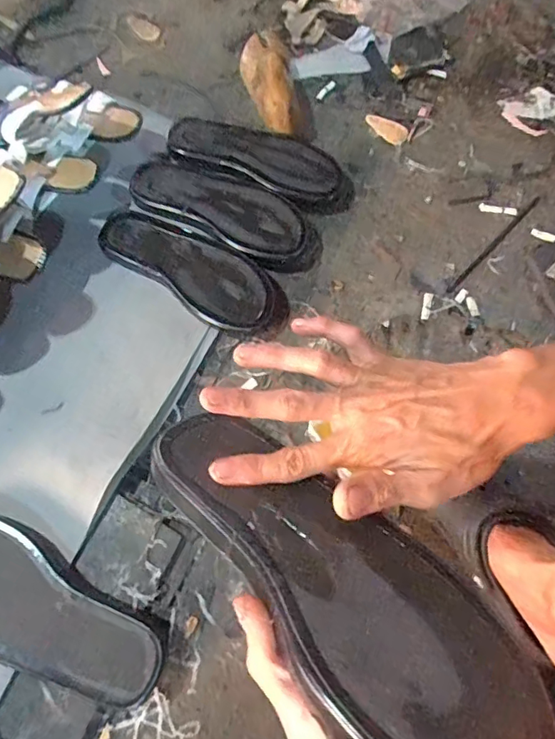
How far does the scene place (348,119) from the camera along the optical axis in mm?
759

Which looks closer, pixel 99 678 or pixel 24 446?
pixel 99 678

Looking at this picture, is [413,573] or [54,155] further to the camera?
[54,155]

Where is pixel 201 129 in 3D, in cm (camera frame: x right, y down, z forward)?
(-11.0, -34.6, 71.1)

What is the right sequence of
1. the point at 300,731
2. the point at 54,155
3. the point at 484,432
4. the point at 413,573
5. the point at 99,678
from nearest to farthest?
the point at 300,731
the point at 413,573
the point at 484,432
the point at 99,678
the point at 54,155

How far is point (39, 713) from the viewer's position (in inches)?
18.00

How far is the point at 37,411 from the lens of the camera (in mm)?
561

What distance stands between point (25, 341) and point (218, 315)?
238 mm

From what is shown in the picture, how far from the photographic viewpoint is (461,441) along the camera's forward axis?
0.984 ft

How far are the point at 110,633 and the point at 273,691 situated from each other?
0.940ft

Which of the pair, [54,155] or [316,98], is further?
[316,98]

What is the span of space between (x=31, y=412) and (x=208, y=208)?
0.34m

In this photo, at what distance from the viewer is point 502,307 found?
0.64m

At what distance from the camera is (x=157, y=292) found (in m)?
0.64

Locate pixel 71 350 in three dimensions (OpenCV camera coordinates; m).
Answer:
(-0.252, -0.023, 0.606)

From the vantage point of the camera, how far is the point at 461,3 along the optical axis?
2.803 ft

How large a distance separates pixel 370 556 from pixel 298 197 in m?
0.54

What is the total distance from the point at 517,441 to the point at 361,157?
55.6cm

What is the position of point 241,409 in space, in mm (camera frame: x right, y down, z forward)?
(-22, 24, 300)

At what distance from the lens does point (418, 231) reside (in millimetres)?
693

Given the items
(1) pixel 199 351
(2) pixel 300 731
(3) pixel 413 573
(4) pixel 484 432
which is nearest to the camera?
(2) pixel 300 731

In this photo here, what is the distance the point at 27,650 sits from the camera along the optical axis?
451 millimetres

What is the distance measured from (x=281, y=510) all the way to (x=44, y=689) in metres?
0.35
